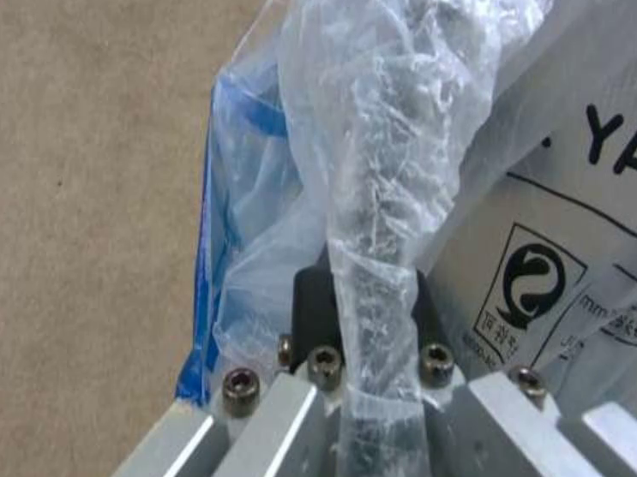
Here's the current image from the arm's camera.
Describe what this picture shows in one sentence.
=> A gripper at the bottom of the view holds bunched-up clear plastic, with blue plastic on the left and printed white packaging on the right, above a plain brown surface.
distance from the bag at (382, 122) to the point at (74, 148)? Measure in centimetres. Number only.
=> 49.8
Check which of the point at (495, 232) and the point at (9, 195) is farther from the camera.
=> point at (9, 195)
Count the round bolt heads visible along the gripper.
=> There are four round bolt heads visible.
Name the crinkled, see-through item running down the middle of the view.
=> Clear plastic bag or wrap
Does the gap between the lens and the bag at (382, 122) exceed 6cm? Yes or no?
=> yes
